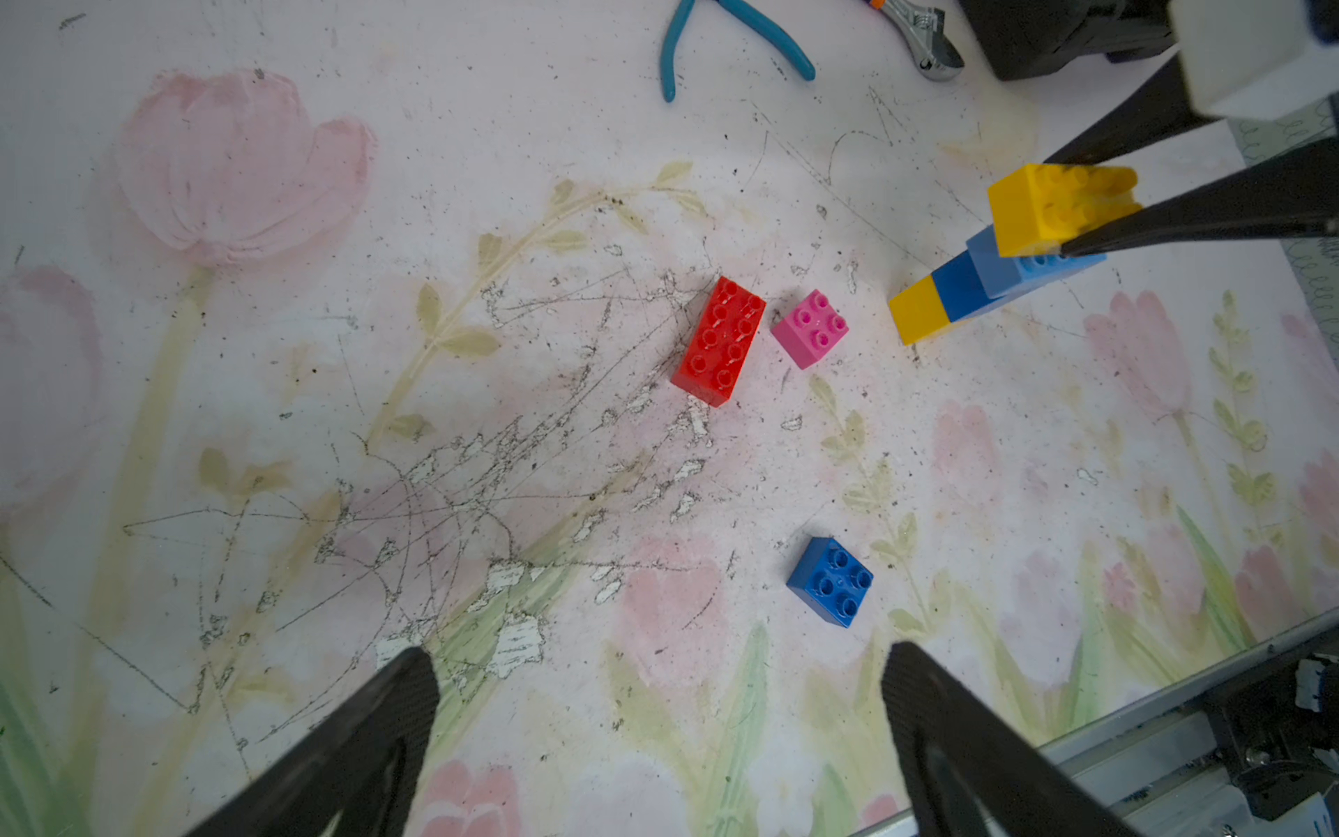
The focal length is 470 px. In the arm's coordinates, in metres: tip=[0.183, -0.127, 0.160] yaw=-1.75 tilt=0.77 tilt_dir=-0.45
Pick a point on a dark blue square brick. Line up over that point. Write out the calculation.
Dark blue square brick: pixel (830, 579)
Going straight down, the gripper lands at: (586, 598)
Error right in the picture ≈ 0.123 m
Error up in the picture ≈ 0.007 m
Picture right, in the arm's axes = (cos(yaw), sin(yaw)) = (cos(-1.75), sin(-1.75)) = (-0.178, -0.984)
Picture up, in the arm's axes = (-sin(yaw), cos(yaw)) = (0.984, -0.178)
Move = error right × picture right + error up × picture up = 0.123 × (-0.178, -0.984) + 0.007 × (0.984, -0.178) = (-0.015, -0.122) m
Goal = tip + move = (0.183, -0.127) + (-0.015, -0.122) = (0.168, -0.249) m
Distance to move = √((-0.015)² + (-0.122)²) = 0.123 m
Lined up before moving (within 0.02 m)? 0.123 ≥ 0.02, so no
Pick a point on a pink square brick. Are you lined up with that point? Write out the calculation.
Pink square brick: pixel (811, 329)
Going straight down, the gripper lands at: (586, 598)
Error right in the picture ≈ 0.126 m
Error up in the picture ≈ 0.140 m
Picture right, in the arm's axes = (cos(yaw), sin(yaw)) = (cos(-1.75), sin(-1.75)) = (-0.178, -0.984)
Picture up, in the arm's axes = (-sin(yaw), cos(yaw)) = (0.984, -0.178)
Move = error right × picture right + error up × picture up = 0.126 × (-0.178, -0.984) + 0.140 × (0.984, -0.178) = (0.115, -0.149) m
Goal = tip + move = (0.183, -0.127) + (0.115, -0.149) = (0.298, -0.276) m
Distance to move = √(0.115² + (-0.149)²) = 0.188 m
Lined up (within 0.02 m)? 0.188 ≥ 0.02, so no
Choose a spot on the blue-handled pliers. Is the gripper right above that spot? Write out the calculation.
Blue-handled pliers: pixel (797, 54)
Going straight down, the gripper lands at: (586, 598)
Error right in the picture ≈ 0.138 m
Error up in the picture ≈ 0.344 m
Picture right, in the arm's axes = (cos(yaw), sin(yaw)) = (cos(-1.75), sin(-1.75)) = (-0.178, -0.984)
Picture up, in the arm's axes = (-sin(yaw), cos(yaw)) = (0.984, -0.178)
Move = error right × picture right + error up × picture up = 0.138 × (-0.178, -0.984) + 0.344 × (0.984, -0.178) = (0.314, -0.197) m
Goal = tip + move = (0.183, -0.127) + (0.314, -0.197) = (0.497, -0.324) m
Distance to move = √(0.314² + (-0.197)²) = 0.371 m
Lined up (within 0.02 m)? 0.371 ≥ 0.02, so no
